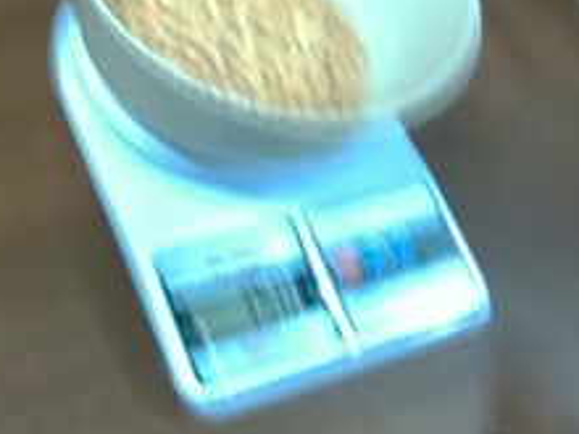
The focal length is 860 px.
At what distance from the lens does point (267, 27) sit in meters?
0.37

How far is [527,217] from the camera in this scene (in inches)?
17.74

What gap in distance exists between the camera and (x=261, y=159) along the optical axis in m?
0.35

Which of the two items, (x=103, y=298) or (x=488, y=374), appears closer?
(x=103, y=298)

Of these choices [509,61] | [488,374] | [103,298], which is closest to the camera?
[103,298]

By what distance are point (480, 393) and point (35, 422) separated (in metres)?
0.19

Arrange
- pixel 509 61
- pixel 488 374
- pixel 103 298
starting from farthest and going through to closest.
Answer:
pixel 509 61 > pixel 488 374 > pixel 103 298

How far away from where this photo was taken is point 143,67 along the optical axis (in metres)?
0.29

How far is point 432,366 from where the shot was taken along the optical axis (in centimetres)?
39.2

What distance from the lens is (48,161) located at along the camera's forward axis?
36.6 cm

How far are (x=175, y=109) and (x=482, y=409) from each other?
0.19 meters

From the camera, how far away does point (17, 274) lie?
337 mm

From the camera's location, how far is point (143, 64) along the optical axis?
29.3 cm

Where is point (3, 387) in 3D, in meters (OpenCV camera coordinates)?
(-0.108, 0.066, 0.315)

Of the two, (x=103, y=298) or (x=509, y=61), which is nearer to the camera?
(x=103, y=298)

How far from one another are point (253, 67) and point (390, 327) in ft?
0.40

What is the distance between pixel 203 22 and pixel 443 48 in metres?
0.10

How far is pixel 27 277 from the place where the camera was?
33.8 cm

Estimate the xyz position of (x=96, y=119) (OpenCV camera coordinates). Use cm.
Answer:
(-8.3, -4.2, 35.8)

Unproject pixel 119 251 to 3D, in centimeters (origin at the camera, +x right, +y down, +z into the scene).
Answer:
(-7.2, 1.5, 35.9)

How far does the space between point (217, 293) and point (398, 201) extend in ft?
0.33

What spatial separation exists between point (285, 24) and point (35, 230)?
0.14m

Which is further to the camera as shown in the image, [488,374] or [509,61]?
[509,61]
